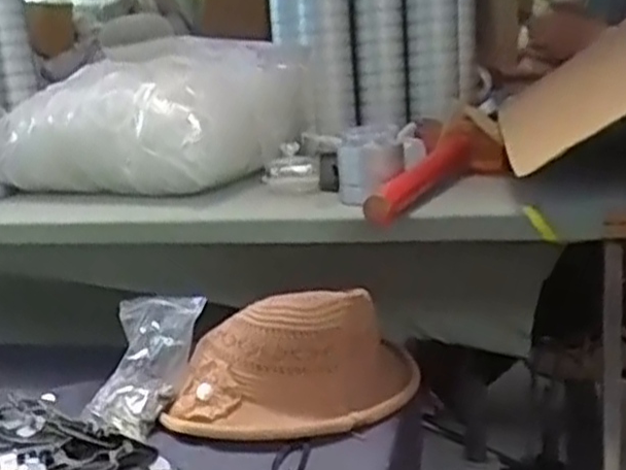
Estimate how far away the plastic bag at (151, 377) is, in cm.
81.1
